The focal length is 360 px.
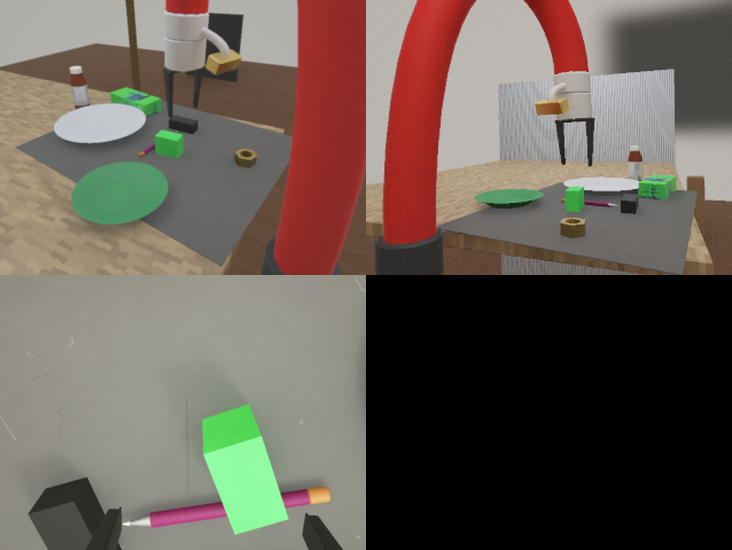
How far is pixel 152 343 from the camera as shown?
0.655 ft

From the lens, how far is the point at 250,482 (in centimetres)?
18.0

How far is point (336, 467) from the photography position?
0.225 m

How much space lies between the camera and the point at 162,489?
235mm

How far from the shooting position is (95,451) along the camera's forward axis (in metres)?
0.227

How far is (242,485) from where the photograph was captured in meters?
0.181

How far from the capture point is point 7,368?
8.21 inches

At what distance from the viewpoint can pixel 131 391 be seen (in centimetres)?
21.1

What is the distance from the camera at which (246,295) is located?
18.8 centimetres
